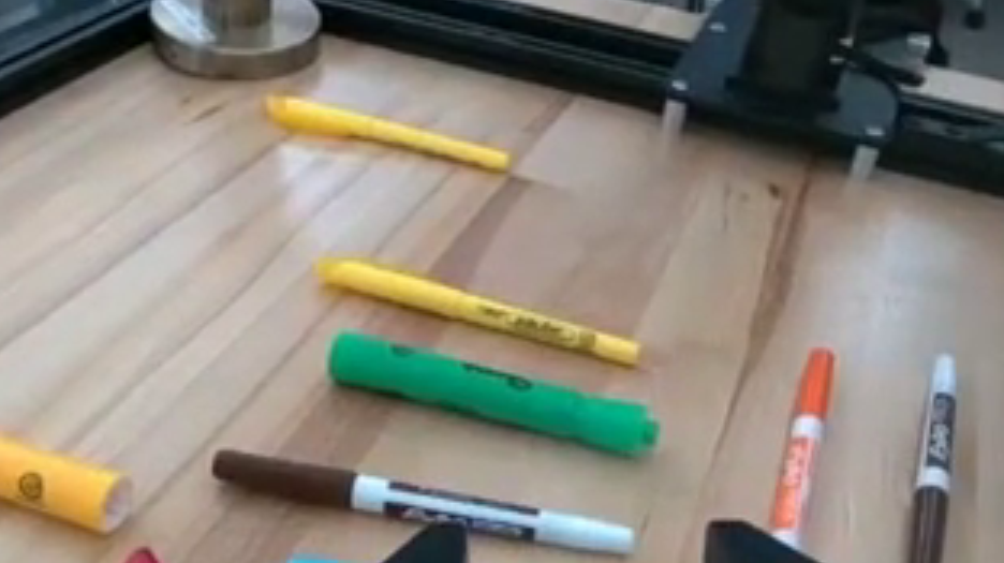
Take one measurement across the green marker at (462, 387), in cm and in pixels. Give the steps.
True span ~ 12.1 cm
Endpoints: (334, 355), (658, 436)
Span in the image = sqrt((658 - 334)**2 + (436 - 355)**2) = 334 px
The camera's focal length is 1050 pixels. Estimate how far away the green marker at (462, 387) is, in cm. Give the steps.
Depth = focal length * true span / span in the image = 1050 * 12.1 / 334 = 38.0 cm
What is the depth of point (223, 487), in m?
0.34
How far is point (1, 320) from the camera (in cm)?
40.2
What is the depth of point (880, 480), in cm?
37.9
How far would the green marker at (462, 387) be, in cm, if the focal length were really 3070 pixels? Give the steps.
Depth = focal length * true span / span in the image = 3070 * 12.1 / 334 = 111.2 cm
